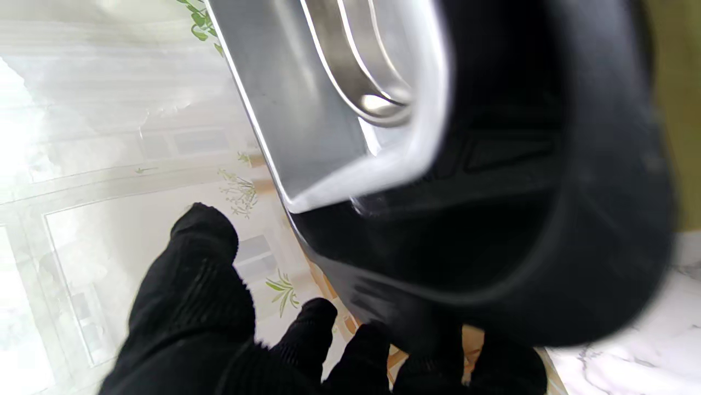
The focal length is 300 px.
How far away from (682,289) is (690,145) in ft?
0.376

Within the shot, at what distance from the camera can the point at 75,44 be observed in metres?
0.510

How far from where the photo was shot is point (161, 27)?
592mm

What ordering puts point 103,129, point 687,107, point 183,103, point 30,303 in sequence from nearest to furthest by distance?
point 687,107, point 30,303, point 103,129, point 183,103

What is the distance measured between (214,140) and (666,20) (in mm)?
597

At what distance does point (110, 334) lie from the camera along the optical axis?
15.83 inches

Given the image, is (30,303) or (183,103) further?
(183,103)

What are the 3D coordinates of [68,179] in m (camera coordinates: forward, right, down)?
(0.434, -0.405, -0.045)

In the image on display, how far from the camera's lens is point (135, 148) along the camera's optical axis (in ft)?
1.614

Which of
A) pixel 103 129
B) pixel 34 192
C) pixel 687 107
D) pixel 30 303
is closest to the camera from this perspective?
pixel 687 107

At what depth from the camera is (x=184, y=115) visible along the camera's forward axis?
1.819 ft

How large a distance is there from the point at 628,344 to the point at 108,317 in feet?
1.996

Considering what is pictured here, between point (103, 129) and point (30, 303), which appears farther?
point (103, 129)

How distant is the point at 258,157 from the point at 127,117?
0.227 metres

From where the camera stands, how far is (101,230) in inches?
17.06

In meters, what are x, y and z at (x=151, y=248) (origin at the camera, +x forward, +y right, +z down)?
(0.459, -0.296, 0.060)

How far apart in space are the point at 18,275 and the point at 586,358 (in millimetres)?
696

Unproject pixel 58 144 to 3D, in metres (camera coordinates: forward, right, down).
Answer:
(0.443, -0.428, -0.098)

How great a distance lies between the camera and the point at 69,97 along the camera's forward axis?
47.2cm

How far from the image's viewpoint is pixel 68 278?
1.314ft

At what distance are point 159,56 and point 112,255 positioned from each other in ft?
1.286

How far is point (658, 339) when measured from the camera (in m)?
0.254

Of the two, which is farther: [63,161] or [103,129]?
[103,129]
